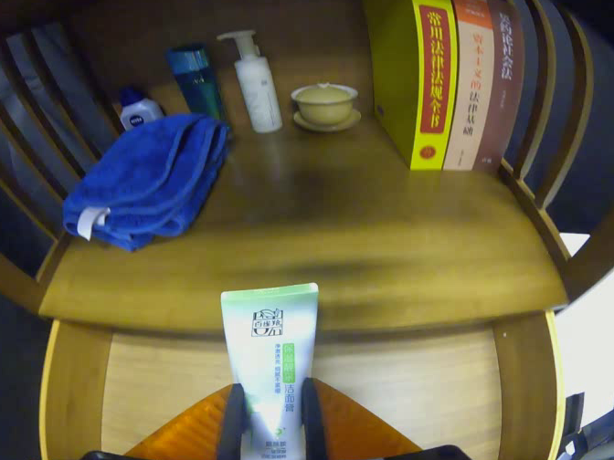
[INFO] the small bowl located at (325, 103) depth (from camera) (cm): 35.5
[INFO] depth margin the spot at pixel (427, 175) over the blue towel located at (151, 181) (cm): 5.2
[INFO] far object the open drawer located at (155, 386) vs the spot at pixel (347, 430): open drawer located at (155, 386)
